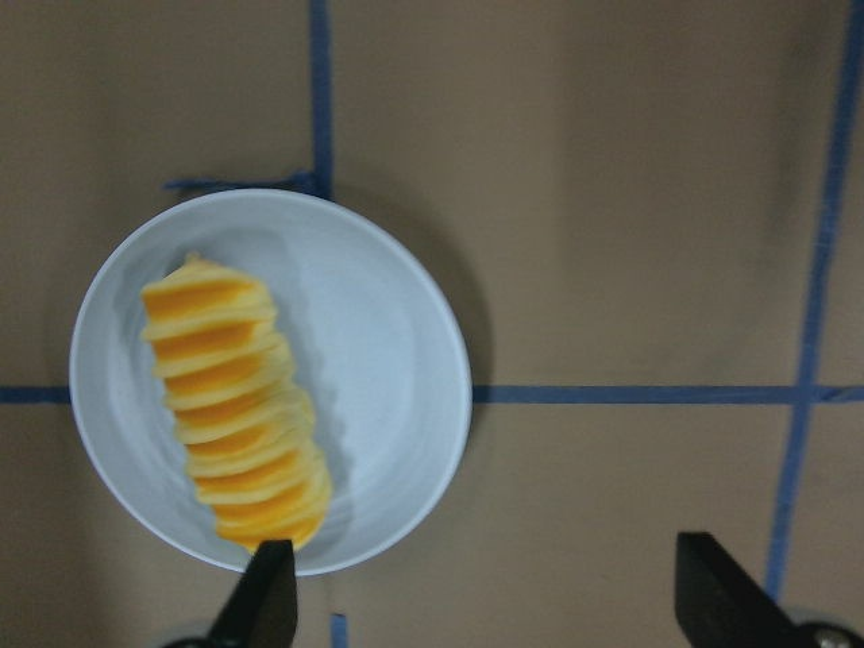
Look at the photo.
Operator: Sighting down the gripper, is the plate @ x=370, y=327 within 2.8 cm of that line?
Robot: No
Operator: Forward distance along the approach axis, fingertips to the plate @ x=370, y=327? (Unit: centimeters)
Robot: 16.9
